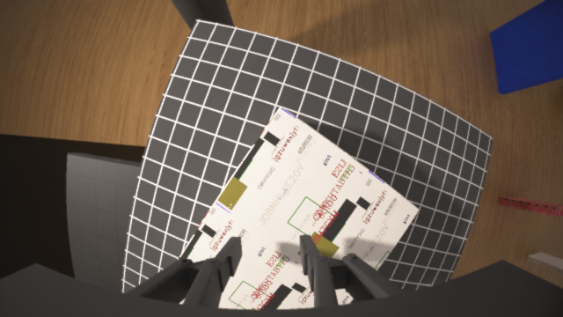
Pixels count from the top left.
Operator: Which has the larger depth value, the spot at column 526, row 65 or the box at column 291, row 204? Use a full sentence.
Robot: Looking at the spot at column 526, row 65 and the box at column 291, row 204, the one further back is the spot at column 526, row 65.
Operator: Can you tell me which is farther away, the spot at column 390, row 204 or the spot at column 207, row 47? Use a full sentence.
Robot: Comparing how far the spot at column 390, row 204 and the spot at column 207, row 47 are from the camera, the farther is the spot at column 207, row 47.
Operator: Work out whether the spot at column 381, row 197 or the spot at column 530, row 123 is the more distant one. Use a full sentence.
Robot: For the spot at column 381, row 197 versus the spot at column 530, row 123, the deeper object is the spot at column 530, row 123.
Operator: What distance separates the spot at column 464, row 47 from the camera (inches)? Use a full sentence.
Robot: From the viewpoint of this photo, the spot at column 464, row 47 is 34.7 inches away.
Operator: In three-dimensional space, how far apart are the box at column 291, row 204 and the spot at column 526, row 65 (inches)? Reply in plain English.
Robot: Straight-line distance, the box at column 291, row 204 to the spot at column 526, row 65: 54.1 inches.
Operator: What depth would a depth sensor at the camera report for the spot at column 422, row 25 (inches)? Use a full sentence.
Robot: Along the camera's viewing axis, the spot at column 422, row 25 is 34.5 inches out.
